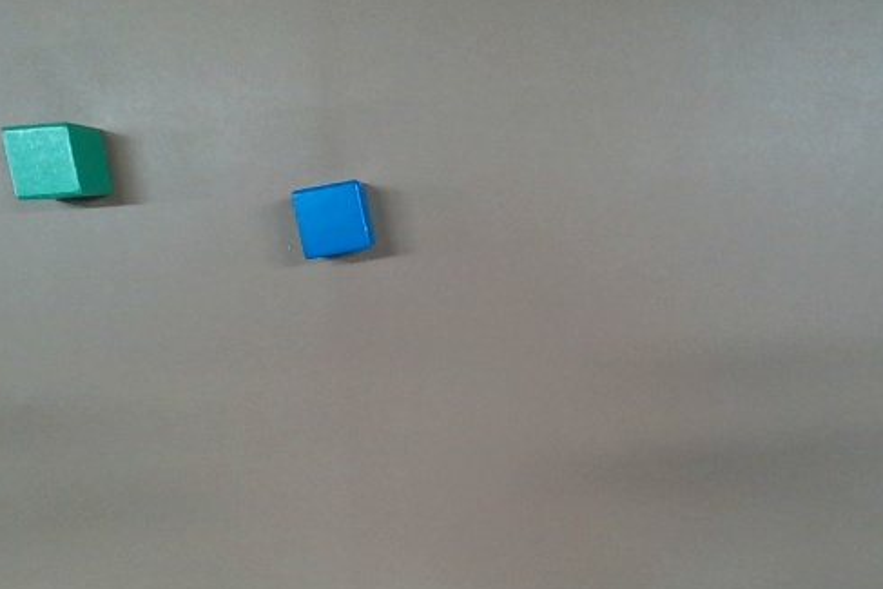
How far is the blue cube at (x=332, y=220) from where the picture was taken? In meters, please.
0.508 m.
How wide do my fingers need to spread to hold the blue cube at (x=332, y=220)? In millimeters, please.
55 mm.
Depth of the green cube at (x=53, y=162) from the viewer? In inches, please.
19.3 in.
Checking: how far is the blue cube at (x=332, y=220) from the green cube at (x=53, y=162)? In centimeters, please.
19.9 cm.
